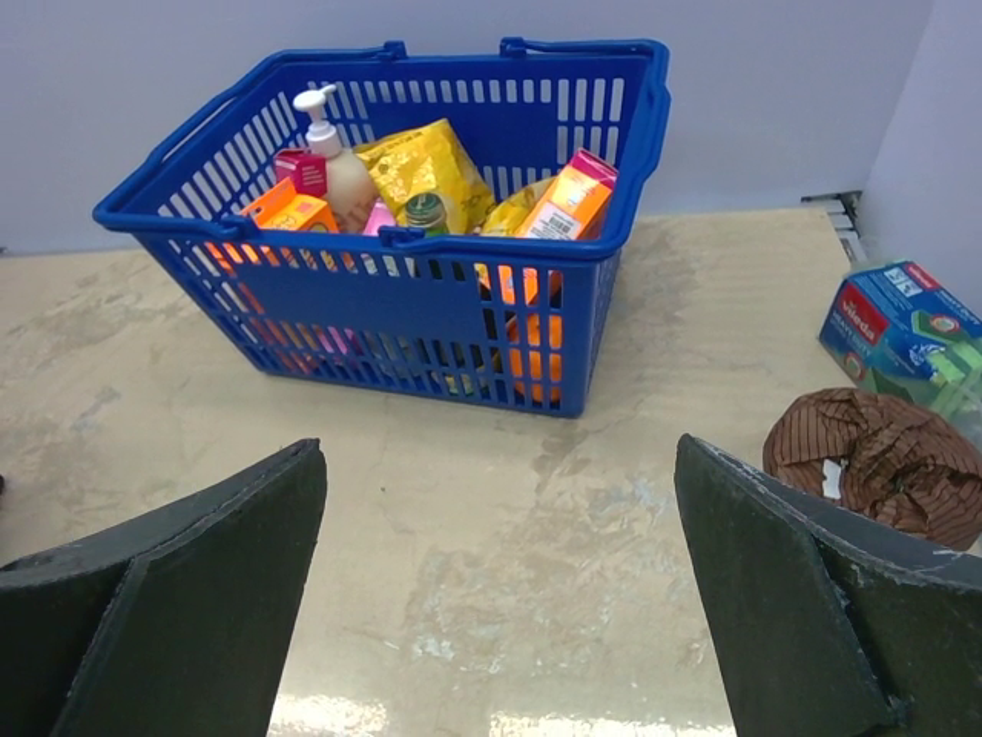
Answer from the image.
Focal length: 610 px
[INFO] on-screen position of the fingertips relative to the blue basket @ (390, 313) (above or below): below
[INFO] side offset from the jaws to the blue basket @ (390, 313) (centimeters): left 8.4
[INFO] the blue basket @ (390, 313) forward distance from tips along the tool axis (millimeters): 246
